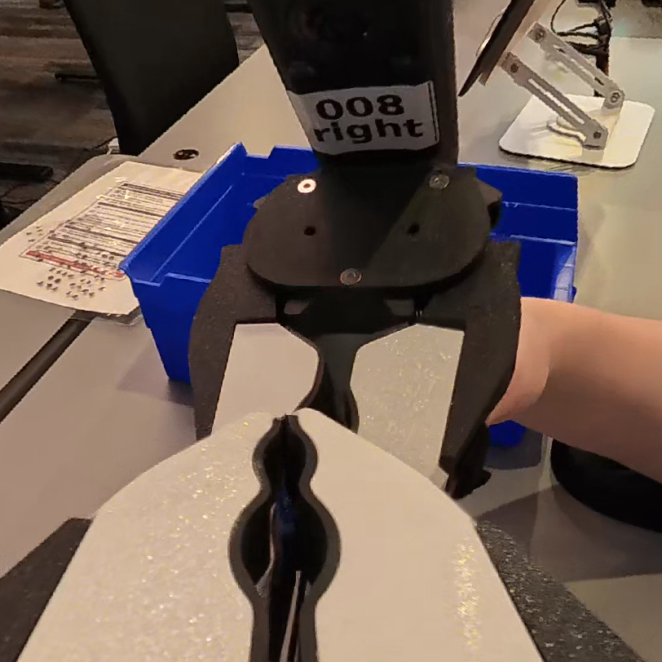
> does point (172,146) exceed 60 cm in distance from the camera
yep
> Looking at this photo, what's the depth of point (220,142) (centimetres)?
98 cm
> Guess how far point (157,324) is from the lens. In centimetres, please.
47 cm
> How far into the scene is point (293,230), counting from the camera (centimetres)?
21 cm
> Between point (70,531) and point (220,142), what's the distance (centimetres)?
94 cm
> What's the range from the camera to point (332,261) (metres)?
0.20 m
